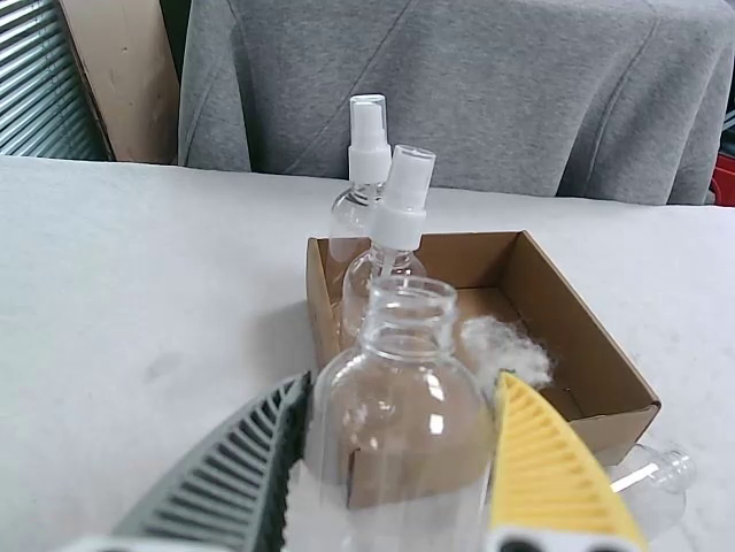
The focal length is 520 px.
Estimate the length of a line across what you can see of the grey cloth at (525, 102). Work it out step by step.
Real size: about 52.2 cm
Edge pixels: (180, 102), (725, 102)
Size in the image = 725 - 180 = 545 px
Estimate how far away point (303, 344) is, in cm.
33.1
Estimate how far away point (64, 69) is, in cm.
102.5
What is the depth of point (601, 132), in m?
0.506
